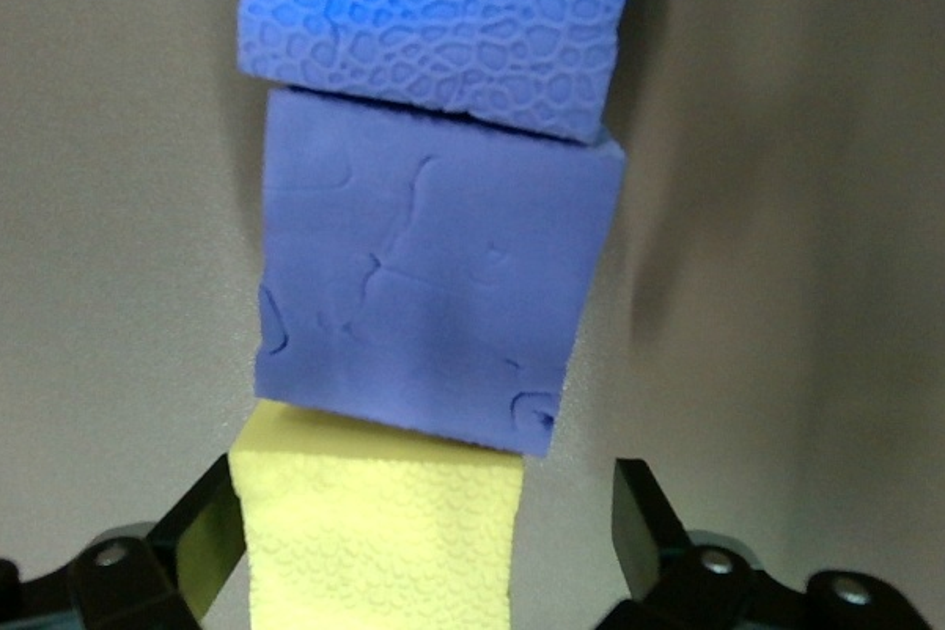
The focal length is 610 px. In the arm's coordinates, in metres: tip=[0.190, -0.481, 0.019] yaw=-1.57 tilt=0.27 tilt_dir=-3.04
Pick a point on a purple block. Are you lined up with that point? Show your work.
Purple block: at (434, 241)
Where the gripper would land: (435, 489)
Error right in the picture ≈ 0.004 m
Error up in the picture ≈ 0.082 m
Picture right, in the arm's axes = (cos(yaw), sin(yaw)) = (cos(-1.57), sin(-1.57)) = (0.001, -1.000)
Picture up, in the arm's axes = (-sin(yaw), cos(yaw)) = (1.000, 0.001)
Move = error right · picture right + error up · picture up = 0.004 · (0.001, -1.000) + 0.082 · (1.000, 0.001) = (0.082, -0.004) m
New position = tip + move = (0.190, -0.481) + (0.082, -0.004) = (0.272, -0.485) m
Distance to move = √(0.082² + (-0.004)²) = 0.082 m
Lined up (within 0.02 m)? 0.082 ≥ 0.02, so no
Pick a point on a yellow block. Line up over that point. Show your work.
Yellow block: at (379, 527)
Where the gripper would land: (435, 489)
Error right in the picture ≈ -0.010 m
Error up in the picture ≈ 0.020 m, ignoring height (the point only appears below the landing spot because of the viewpoint)
Picture right, in the arm's axes = (cos(yaw), sin(yaw)) = (cos(-1.57), sin(-1.57)) = (0.001, -1.000)
Picture up, in the arm's axes = (-sin(yaw), cos(yaw)) = (1.000, 0.001)
Move = error right · picture right + error up · picture up = -0.010 · (0.001, -1.000) + 0.020 · (1.000, 0.001) = (0.020, 0.010) m
New position = tip + move = (0.190, -0.481) + (0.020, 0.010) = (0.210, -0.471) m
Distance to move = √(0.020² + 0.010²) = 0.022 m
Lined up to begin with (within 0.02 m)? 0.022 ≥ 0.02, so no
